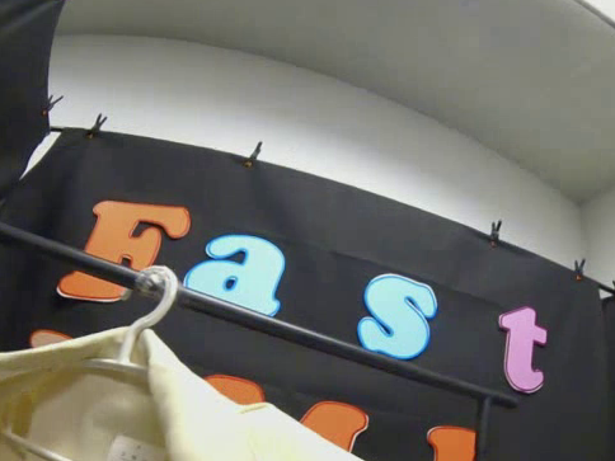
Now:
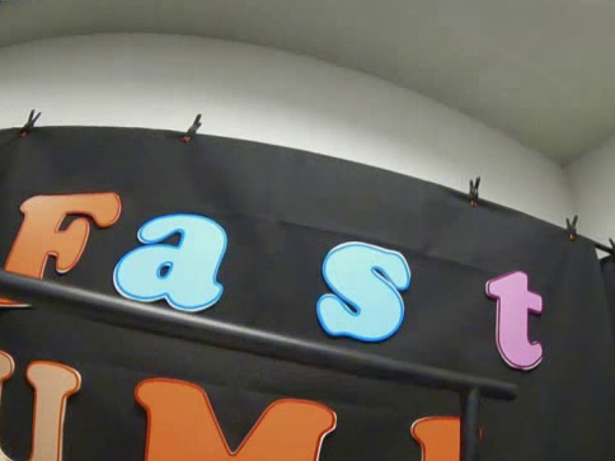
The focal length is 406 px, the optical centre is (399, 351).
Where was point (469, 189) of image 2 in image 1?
[491, 231]
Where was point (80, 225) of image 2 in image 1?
[152, 234]
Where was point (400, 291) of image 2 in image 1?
[427, 319]
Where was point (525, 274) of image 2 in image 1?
[533, 311]
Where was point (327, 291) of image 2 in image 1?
[367, 314]
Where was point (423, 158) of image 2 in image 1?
[456, 196]
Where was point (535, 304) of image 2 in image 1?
[540, 337]
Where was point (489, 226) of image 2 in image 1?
[507, 265]
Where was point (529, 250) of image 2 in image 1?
[540, 289]
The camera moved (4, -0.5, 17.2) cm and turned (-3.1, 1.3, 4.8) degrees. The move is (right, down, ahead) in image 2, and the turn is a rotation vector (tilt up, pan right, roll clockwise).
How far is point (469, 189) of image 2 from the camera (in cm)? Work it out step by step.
Match in image 1: (491, 231)
Lens distortion: too large to triangulate
Depth by eye: about 116.9 cm
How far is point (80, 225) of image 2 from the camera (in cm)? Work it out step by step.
Match in image 1: (152, 234)
Lens distortion: too large to triangulate
Depth by eye: about 65.7 cm
